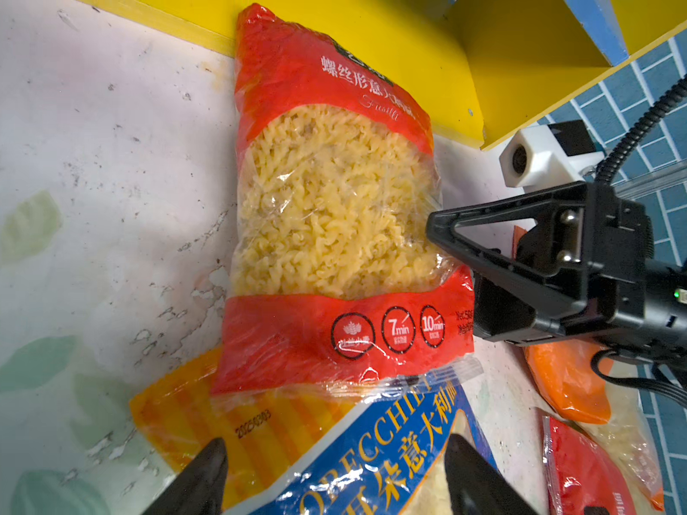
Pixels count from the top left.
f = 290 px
I need to know: is the spot at pixel x=22, y=26 over 7 centimeters from the camera? Answer: yes
I need to know: is the spot at pixel x=280, y=345 over 20 centimeters from the camera? Answer: no
I need to know: is the spot at pixel x=27, y=80 over 6.5 centimeters from the camera? Answer: yes
I need to know: is the spot at pixel x=551, y=204 over 30 centimeters from the camera? Answer: no
I need to know: is the spot at pixel x=145, y=396 over 8 centimeters from the camera? Answer: yes
I need to know: is the spot at pixel x=68, y=494 over 6 centimeters from the camera? Answer: yes
Checking: how far is the spot at pixel x=33, y=371 from the spot at pixel x=145, y=396? Give it in centimeters. Number only. Answer: 4.4
Please report the distance between the lens and the spot at pixel x=33, y=371. Give it in centimeters. Number only. Answer: 10.7
